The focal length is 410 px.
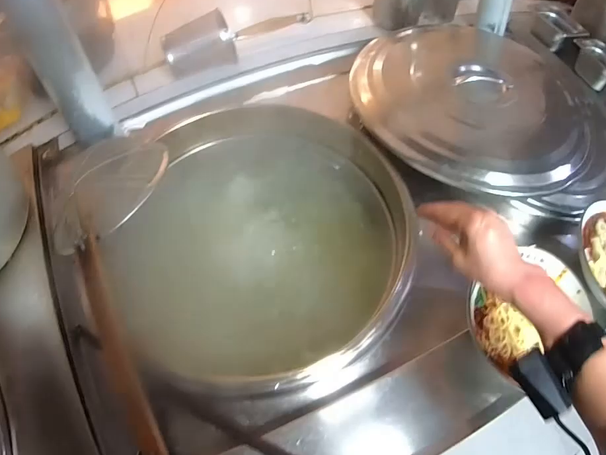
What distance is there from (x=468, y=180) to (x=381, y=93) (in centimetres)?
24.3

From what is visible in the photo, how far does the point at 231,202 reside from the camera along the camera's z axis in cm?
78.5

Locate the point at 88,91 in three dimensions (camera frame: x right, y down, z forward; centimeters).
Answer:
(-36.1, -24.9, 60.5)

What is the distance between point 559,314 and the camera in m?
0.314

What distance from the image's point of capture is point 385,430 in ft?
1.526

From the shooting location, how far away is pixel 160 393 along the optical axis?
0.513 meters

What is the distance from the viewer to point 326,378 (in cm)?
53.9

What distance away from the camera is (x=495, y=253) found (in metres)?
0.362

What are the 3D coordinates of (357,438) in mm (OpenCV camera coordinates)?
(71, 260, 454)

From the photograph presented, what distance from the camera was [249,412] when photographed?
20.01 inches

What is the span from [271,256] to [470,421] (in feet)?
1.477

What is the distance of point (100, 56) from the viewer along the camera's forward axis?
86.1 centimetres

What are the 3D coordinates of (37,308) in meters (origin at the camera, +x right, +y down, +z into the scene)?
(-0.410, 0.109, 0.523)

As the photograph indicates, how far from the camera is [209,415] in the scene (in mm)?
500
